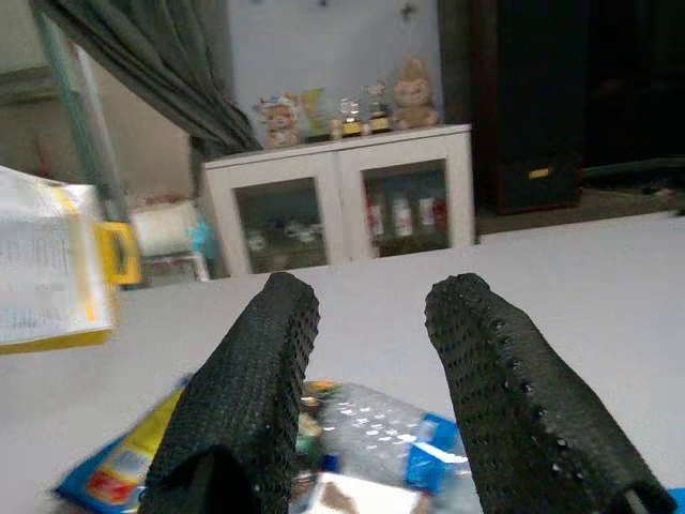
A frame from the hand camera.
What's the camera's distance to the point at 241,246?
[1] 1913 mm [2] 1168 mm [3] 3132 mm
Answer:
2
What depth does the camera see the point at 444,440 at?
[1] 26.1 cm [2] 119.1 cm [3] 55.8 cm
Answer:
1
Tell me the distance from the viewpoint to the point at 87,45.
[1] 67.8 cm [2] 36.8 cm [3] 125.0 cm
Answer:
3
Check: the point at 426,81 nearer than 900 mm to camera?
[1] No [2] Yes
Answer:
1
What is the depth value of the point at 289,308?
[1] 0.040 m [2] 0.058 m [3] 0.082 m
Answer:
3
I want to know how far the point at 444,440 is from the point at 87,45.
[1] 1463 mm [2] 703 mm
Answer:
1
